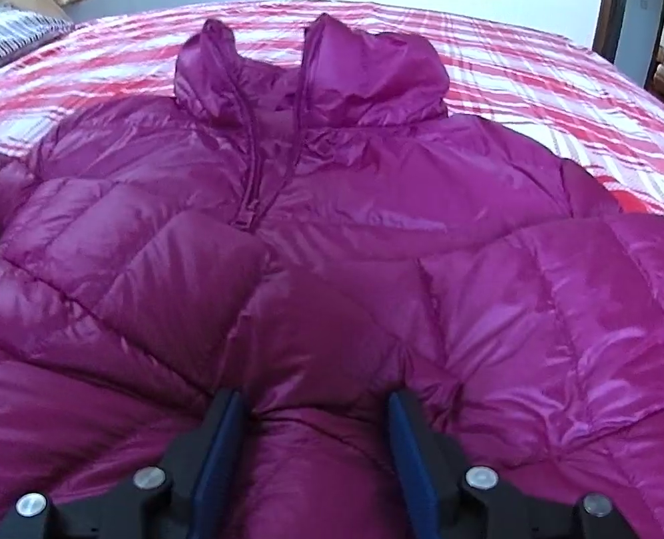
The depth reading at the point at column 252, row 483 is 8 centimeters.
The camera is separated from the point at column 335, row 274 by 15 centimeters.
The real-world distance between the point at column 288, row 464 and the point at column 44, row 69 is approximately 78 centimeters.
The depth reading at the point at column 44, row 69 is 53 centimeters.
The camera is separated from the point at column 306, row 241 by 16 centimeters.
